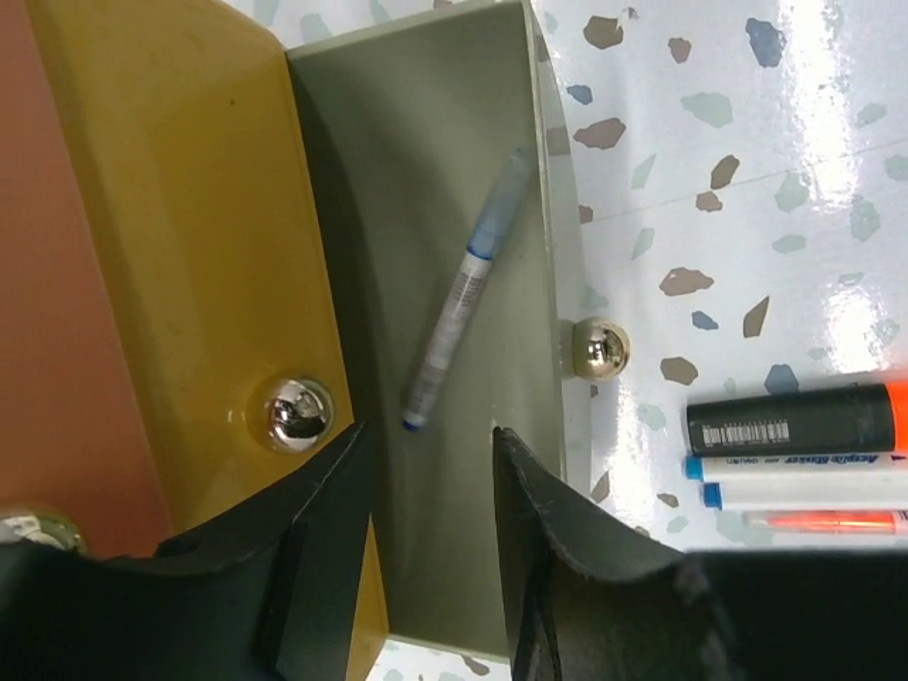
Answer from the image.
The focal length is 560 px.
**Question:** left or right for the orange-and-black marker at 853,419
**Answer:** right

**Question:** Is the orange pen at 799,521 right of the gripper or left of it?
**Answer:** right

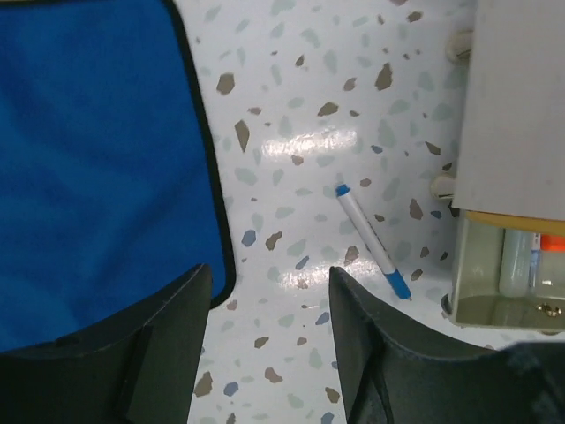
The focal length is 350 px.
**Question:** left or right for the blue cap at 395,278
**Answer:** right

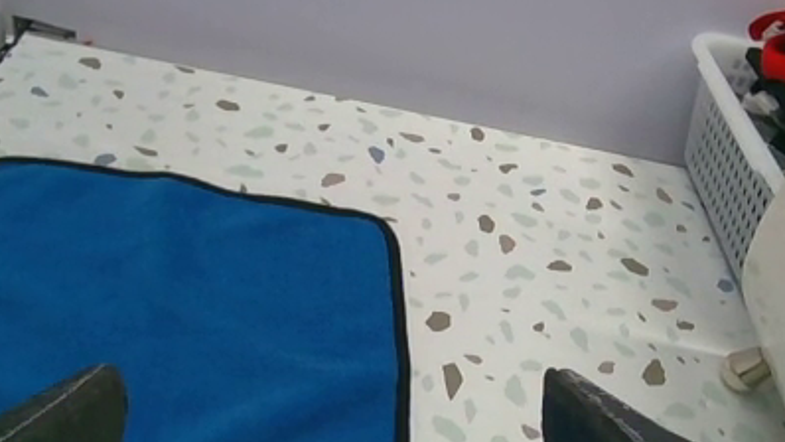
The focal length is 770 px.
**Question:** left or right for the blue cloth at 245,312
**Answer:** left

